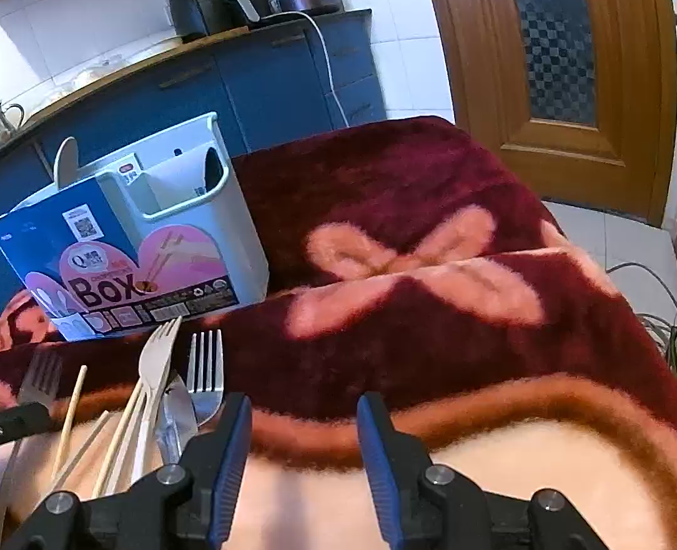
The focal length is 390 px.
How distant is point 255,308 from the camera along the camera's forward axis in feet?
0.761

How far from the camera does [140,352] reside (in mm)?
222

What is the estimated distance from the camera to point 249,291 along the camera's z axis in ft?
0.801

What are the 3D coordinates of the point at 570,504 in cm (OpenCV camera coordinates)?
(5.4, 4.9, 6.2)

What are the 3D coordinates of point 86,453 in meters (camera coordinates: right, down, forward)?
(-0.138, 0.097, 0.161)

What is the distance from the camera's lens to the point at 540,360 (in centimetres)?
15.5

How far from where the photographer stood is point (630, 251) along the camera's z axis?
102.0 centimetres

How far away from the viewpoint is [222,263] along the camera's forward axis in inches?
8.85

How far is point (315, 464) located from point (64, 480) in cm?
14.0

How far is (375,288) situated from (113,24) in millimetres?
1367

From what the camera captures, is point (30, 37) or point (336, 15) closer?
point (30, 37)

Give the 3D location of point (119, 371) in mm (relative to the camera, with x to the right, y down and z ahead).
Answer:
(-139, 60, 211)

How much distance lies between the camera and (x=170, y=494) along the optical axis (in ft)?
0.211

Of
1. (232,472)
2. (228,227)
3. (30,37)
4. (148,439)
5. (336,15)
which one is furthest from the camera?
(336,15)

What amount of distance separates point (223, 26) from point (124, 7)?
0.418 m

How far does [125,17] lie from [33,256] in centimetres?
128.2

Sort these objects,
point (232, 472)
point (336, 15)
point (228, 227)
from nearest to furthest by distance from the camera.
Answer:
point (232, 472), point (228, 227), point (336, 15)

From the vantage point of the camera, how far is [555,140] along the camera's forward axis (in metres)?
1.165

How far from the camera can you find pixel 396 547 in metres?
0.064

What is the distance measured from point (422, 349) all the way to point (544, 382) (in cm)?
6.1

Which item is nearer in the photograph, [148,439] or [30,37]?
[148,439]

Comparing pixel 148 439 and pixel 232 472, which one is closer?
pixel 232 472

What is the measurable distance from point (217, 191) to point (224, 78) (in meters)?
0.790
